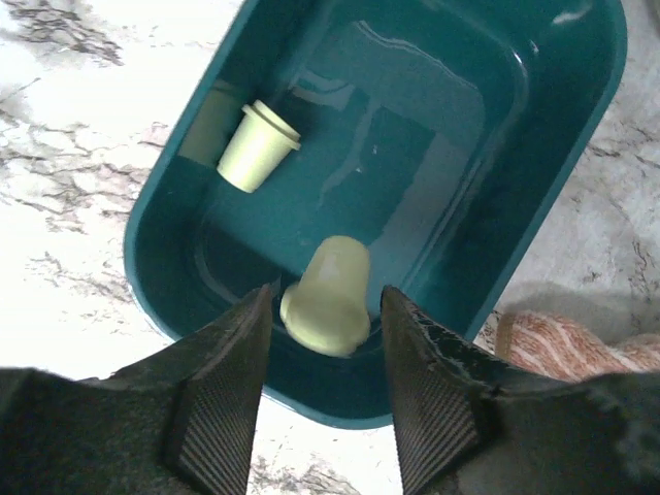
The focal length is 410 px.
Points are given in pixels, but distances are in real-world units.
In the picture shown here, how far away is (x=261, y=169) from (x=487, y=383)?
7.01 inches

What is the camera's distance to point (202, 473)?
0.074 m

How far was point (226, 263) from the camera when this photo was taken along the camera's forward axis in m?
0.243

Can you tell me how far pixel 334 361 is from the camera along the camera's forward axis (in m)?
0.242

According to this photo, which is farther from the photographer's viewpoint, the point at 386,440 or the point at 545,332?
the point at 386,440

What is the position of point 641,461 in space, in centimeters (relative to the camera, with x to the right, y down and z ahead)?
(2.3, 1.6, 3.0)

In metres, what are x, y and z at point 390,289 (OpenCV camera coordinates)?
(0.020, 0.014, 0.141)

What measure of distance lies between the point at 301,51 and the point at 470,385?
22.3cm

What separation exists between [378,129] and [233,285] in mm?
128

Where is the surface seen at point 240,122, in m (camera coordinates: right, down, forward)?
(-0.051, -0.071, 0.225)

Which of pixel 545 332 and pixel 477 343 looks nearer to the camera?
pixel 545 332

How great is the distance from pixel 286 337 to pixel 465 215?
5.11 inches

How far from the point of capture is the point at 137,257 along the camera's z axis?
181mm

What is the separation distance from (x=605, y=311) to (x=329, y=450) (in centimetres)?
19.7

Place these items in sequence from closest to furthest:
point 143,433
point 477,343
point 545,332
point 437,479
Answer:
point 143,433 → point 437,479 → point 545,332 → point 477,343

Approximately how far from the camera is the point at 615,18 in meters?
0.180

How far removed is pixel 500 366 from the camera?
0.078m

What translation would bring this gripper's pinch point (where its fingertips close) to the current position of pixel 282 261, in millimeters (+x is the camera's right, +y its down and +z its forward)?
(-25, -11, 95)

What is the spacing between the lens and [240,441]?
0.100m

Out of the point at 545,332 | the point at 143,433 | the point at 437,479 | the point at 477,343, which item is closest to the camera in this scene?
the point at 143,433

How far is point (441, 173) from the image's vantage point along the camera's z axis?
0.799 ft

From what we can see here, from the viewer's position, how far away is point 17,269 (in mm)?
245

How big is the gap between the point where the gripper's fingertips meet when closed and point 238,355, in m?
0.055

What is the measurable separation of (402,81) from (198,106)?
0.124m

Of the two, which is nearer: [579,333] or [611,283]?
[579,333]

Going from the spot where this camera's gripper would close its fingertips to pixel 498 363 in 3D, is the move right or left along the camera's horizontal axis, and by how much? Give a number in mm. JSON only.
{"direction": "right", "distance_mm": 38}

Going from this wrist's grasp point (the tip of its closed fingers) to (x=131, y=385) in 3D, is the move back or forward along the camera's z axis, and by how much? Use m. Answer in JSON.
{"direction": "back", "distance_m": 0.087}
